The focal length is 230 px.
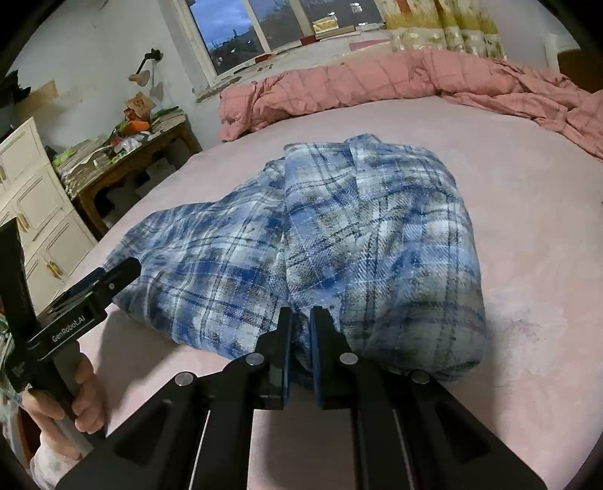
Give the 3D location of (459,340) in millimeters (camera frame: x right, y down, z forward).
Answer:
(67, 36, 77)

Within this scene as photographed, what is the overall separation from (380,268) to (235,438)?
3.87 inches

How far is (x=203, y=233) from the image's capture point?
0.198 metres

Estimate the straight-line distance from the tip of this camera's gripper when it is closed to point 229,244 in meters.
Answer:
0.079

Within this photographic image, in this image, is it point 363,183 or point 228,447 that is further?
point 363,183

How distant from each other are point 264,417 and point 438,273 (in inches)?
4.95

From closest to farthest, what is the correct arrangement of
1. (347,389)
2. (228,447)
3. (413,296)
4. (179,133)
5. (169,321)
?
(228,447) < (347,389) < (413,296) < (169,321) < (179,133)

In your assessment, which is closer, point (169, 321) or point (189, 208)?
point (169, 321)

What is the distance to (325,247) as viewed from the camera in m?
0.132

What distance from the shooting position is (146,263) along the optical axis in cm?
21.9

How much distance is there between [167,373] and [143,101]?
192.2cm

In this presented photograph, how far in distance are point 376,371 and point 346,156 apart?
0.158m

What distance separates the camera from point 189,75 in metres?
1.081

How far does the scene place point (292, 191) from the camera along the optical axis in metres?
0.161

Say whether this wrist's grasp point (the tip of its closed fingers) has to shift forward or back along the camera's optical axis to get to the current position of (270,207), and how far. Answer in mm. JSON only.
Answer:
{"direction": "forward", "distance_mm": 49}

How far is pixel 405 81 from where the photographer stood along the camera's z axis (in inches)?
23.72

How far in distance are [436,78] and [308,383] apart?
902mm

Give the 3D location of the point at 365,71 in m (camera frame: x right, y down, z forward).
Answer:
(0.234, -0.666, 0.627)

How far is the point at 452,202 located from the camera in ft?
0.388

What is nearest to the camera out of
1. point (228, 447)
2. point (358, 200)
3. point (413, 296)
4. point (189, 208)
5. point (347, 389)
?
point (228, 447)

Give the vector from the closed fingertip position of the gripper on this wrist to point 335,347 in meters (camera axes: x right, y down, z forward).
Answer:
(0.012, 0.000, -0.045)

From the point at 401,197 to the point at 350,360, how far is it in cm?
10.2

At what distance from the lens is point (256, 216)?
17.7cm

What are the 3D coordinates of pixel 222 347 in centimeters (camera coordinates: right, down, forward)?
(-5.3, 6.3, 14.2)

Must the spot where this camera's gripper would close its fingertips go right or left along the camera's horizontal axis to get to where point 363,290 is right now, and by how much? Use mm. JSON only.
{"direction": "right", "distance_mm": 30}

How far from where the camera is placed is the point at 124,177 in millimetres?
1009

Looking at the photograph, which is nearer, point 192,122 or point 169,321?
point 169,321
